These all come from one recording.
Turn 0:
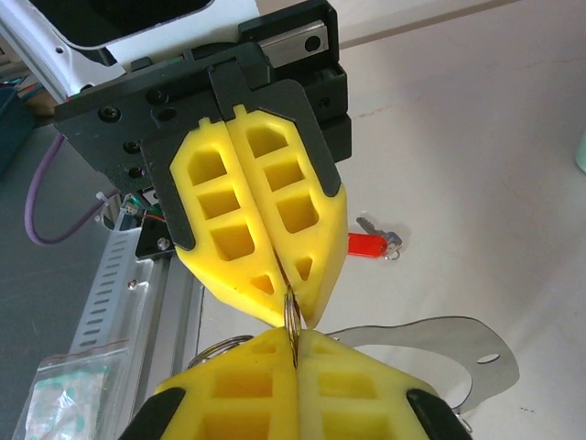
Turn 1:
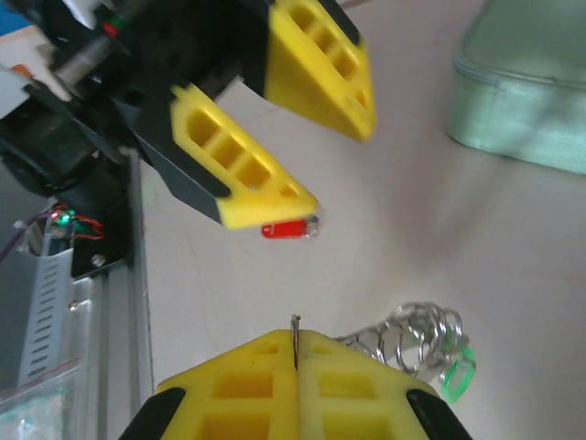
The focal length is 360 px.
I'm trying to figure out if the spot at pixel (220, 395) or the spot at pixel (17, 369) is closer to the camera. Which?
spot at pixel (220, 395)
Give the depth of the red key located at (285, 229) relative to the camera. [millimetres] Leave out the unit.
364
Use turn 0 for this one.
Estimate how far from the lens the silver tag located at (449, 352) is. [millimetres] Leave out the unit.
251
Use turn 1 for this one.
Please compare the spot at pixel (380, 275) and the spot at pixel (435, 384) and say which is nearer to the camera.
spot at pixel (435, 384)
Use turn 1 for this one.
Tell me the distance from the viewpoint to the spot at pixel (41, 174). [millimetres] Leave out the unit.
334
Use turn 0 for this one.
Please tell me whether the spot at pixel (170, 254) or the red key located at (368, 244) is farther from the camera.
spot at pixel (170, 254)
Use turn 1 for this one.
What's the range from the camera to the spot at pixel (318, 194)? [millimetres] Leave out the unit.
388
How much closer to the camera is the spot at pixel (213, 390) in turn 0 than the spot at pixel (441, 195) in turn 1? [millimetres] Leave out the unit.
286
